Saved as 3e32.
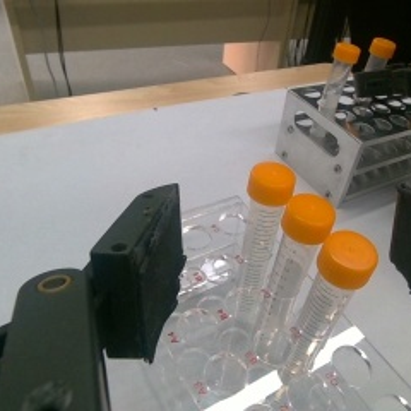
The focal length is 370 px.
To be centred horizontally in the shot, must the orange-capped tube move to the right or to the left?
left
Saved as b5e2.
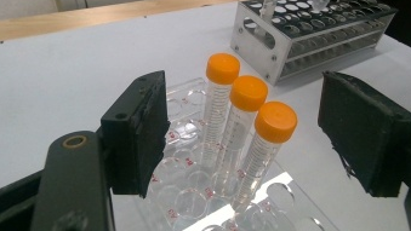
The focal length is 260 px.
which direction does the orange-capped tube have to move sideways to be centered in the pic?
left
